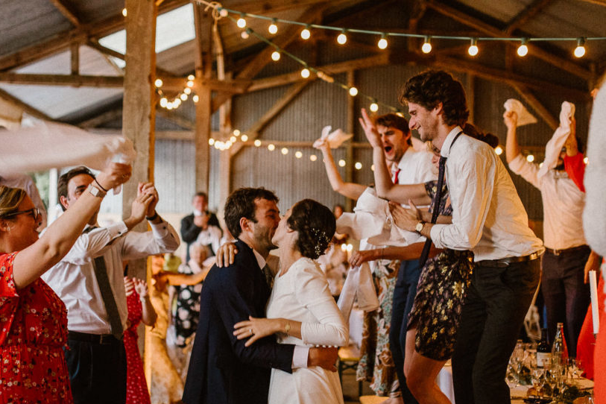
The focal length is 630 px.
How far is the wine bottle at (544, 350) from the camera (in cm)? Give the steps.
Edge pixels: (543, 328), (543, 368)
Real size ~ 19.5 cm
Size in pixels = 368 - 328 = 40 px
Depth = focal length * real size / size in pixels = 630 * 19.5 / 40 = 307.1 cm
